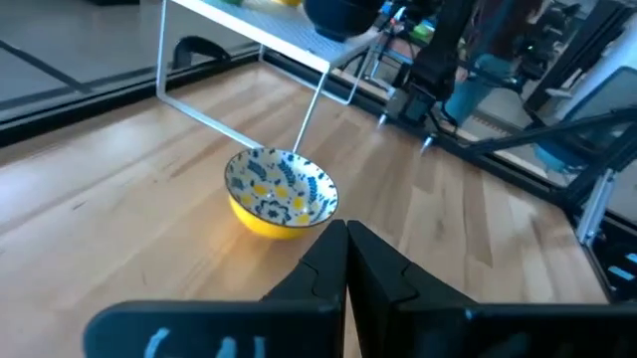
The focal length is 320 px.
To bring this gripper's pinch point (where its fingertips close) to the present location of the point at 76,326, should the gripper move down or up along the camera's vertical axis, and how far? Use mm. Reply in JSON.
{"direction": "down", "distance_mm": 82}

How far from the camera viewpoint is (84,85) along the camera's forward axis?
73.82 inches

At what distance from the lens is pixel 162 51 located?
1.441ft

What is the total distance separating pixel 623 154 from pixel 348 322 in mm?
629

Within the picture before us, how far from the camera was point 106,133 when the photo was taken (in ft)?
1.248

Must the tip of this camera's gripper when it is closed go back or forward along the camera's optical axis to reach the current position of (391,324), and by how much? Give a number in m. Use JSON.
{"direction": "back", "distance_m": 0.048}

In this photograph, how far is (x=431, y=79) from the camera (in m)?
0.621

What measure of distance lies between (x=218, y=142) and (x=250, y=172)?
10.9 centimetres

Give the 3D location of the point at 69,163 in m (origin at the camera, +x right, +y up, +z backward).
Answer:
(-0.258, 0.019, -0.328)

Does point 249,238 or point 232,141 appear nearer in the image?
point 249,238

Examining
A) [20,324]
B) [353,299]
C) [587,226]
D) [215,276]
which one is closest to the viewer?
[353,299]

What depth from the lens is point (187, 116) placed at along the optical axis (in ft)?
1.524

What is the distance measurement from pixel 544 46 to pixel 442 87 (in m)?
1.309

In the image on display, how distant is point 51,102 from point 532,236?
71.1cm

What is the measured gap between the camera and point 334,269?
0.070 m

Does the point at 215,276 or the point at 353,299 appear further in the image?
the point at 215,276

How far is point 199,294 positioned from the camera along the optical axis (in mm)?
269

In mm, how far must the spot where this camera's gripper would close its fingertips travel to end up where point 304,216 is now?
257

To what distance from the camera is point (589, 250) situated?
0.563 metres

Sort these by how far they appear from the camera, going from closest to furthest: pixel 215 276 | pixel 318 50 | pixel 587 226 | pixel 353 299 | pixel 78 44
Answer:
pixel 353 299
pixel 215 276
pixel 318 50
pixel 587 226
pixel 78 44

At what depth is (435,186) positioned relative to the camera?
0.559 meters

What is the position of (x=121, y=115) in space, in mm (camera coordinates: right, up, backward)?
(-258, 86, -415)

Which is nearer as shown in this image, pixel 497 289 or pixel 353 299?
pixel 353 299

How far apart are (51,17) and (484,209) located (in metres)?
3.182

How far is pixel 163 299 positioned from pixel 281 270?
106 mm

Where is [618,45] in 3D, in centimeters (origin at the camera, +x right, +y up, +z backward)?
(290.0, 133.3, -311.5)

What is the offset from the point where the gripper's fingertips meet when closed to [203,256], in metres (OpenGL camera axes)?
(-0.119, -0.050, -0.189)
